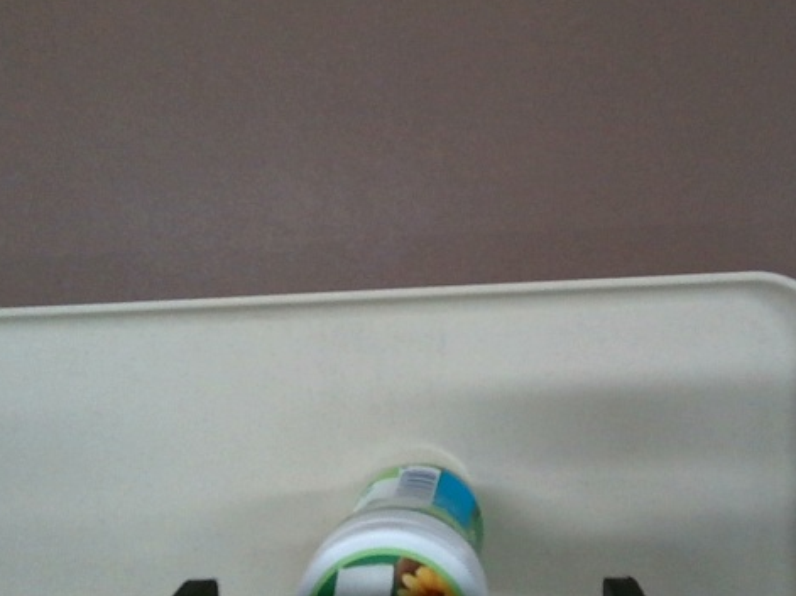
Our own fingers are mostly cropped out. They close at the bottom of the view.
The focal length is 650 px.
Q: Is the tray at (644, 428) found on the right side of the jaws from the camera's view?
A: Yes
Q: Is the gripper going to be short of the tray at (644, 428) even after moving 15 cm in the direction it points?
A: No
